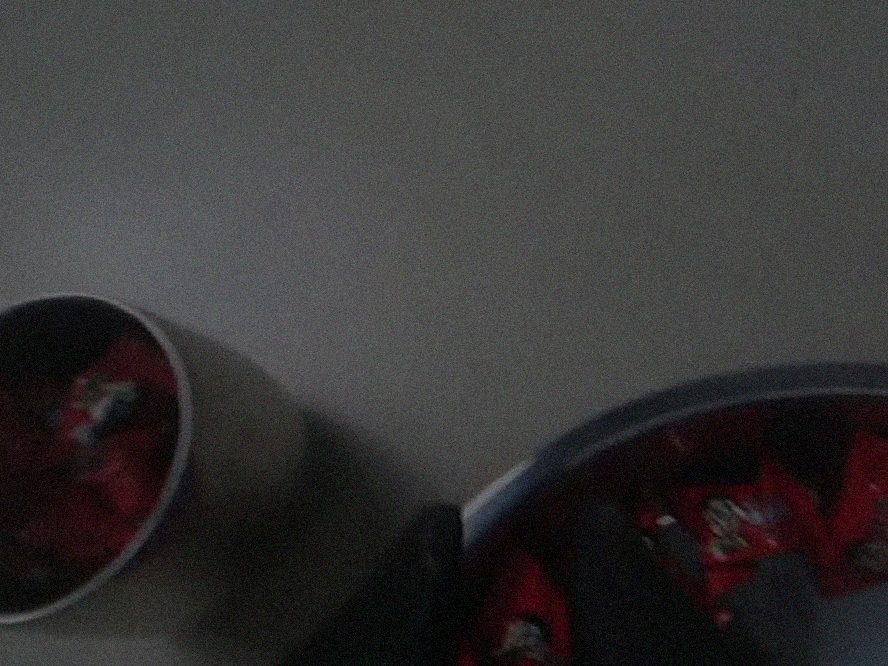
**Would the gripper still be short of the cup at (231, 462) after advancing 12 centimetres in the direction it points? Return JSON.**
{"value": false}

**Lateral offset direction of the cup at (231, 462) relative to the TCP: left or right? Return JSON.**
{"value": "left"}

